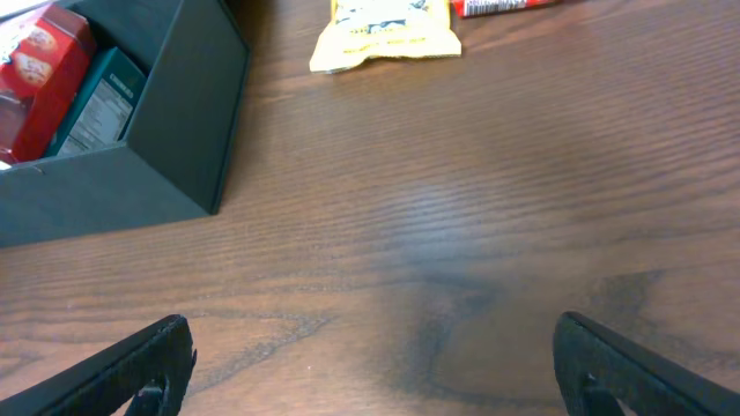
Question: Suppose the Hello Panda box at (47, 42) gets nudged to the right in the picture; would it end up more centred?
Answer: Yes.

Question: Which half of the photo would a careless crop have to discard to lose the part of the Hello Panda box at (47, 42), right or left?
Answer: Left.

